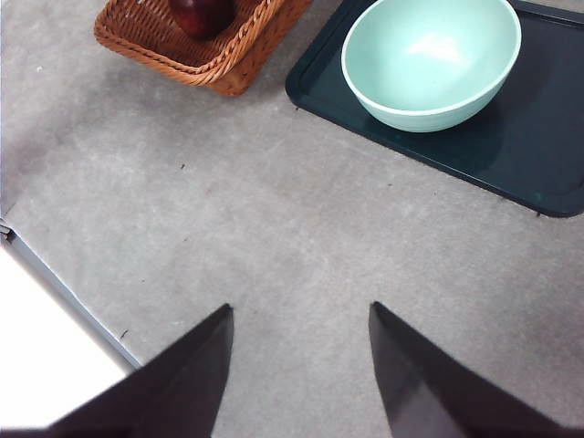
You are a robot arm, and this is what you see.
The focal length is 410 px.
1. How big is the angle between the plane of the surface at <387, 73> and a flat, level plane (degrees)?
~45 deg.
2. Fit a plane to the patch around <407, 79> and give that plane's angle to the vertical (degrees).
~73 deg.
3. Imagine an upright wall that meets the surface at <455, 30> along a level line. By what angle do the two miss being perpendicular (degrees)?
~51 deg.
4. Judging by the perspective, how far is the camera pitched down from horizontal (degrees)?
~61 deg.
